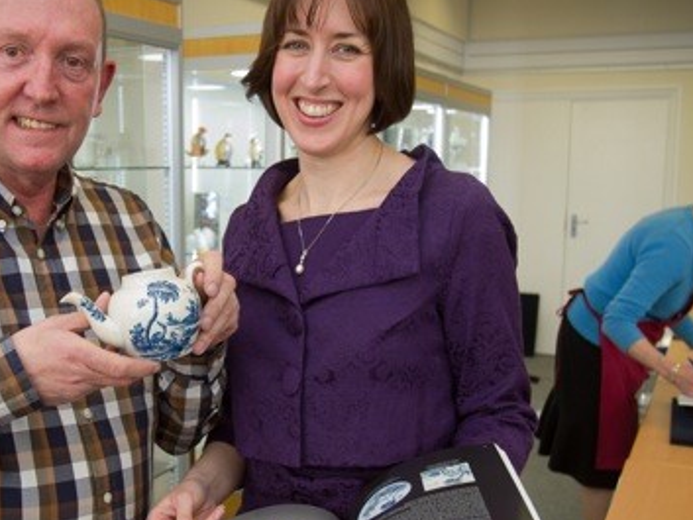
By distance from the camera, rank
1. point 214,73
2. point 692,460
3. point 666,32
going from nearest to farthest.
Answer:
point 692,460, point 214,73, point 666,32

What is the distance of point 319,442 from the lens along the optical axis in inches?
47.4

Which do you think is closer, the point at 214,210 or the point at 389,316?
the point at 389,316

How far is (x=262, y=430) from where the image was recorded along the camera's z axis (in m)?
1.24

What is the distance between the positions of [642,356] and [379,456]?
5.63 ft

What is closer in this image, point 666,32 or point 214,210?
point 214,210

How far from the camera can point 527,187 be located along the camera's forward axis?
806cm

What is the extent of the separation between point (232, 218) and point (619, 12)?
702cm

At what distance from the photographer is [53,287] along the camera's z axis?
3.91ft

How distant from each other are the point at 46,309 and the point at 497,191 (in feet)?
23.6

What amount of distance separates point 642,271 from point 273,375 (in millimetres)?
1826

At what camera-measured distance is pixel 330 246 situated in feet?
4.16

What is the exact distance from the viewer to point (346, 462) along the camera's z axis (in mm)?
1197

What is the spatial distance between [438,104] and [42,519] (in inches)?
163

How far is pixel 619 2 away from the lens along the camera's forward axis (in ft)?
25.0

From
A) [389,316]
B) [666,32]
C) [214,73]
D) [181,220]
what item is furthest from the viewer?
[666,32]

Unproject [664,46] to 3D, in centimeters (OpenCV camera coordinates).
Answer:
(267, -180, 750)

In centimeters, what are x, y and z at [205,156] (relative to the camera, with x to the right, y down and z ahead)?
(-61, -45, 359)

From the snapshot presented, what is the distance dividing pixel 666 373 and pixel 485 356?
5.39 feet

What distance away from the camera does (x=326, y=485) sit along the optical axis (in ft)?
3.97

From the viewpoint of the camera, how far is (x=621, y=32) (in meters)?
7.61

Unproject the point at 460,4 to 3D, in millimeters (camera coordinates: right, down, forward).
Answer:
(996, -2269, 7715)

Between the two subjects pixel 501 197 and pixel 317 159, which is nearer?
pixel 317 159
